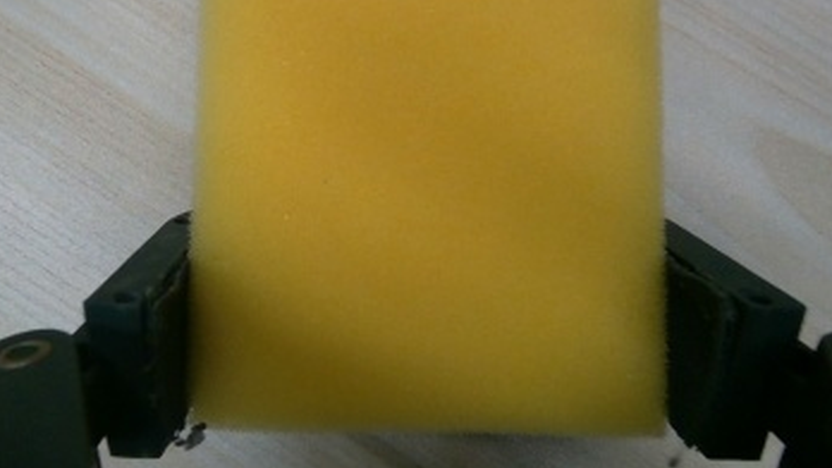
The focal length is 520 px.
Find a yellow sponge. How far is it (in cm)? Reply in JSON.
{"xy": [429, 242], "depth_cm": 7.4}
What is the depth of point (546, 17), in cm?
7.6
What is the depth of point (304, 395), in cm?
7.3
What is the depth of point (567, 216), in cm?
7.4
